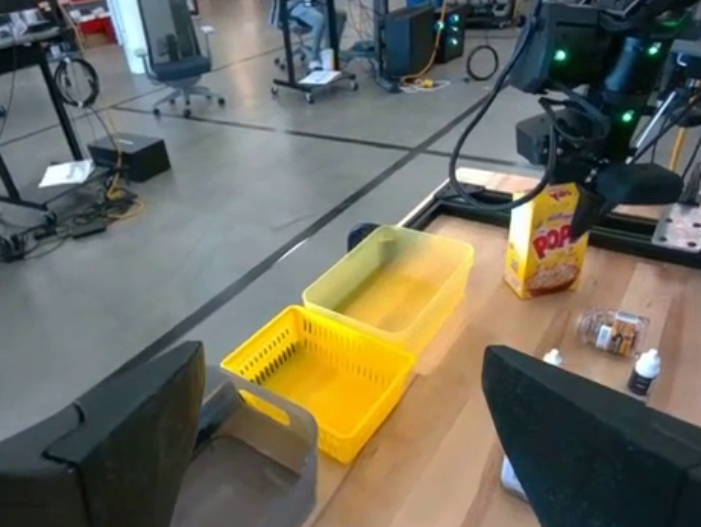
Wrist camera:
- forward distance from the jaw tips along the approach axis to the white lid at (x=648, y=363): 28 centimetres.
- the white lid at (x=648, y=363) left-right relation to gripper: Right.
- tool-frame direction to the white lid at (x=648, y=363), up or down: Down.
